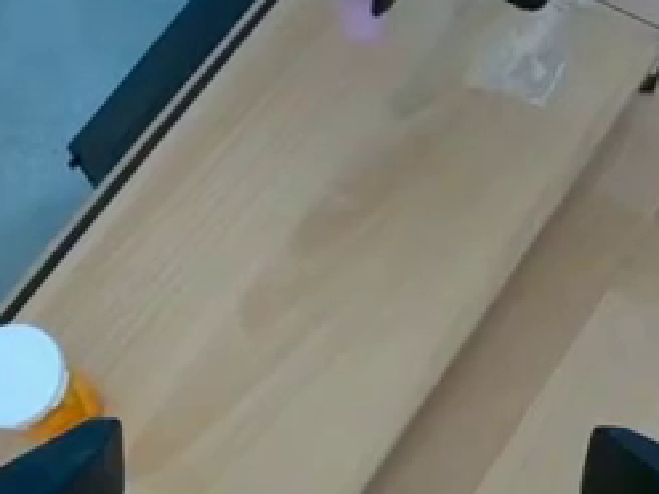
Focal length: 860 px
How far off is the point at column 569, row 320 from the point at column 22, row 447, in inches? Spell it out.
=> eleven inches
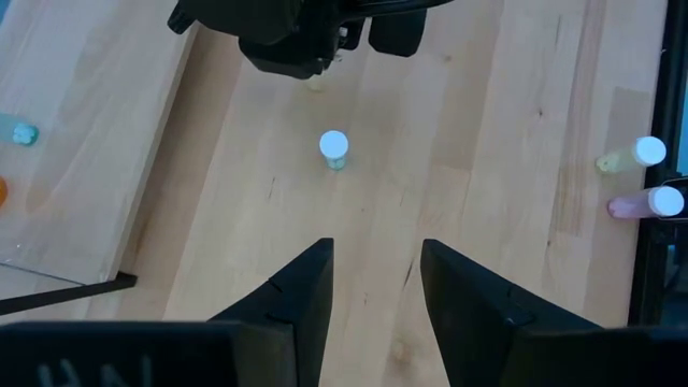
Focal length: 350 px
How far off is the point at column 307, row 23 from the point at column 390, row 235, in inches? Spell it out.
=> nine inches
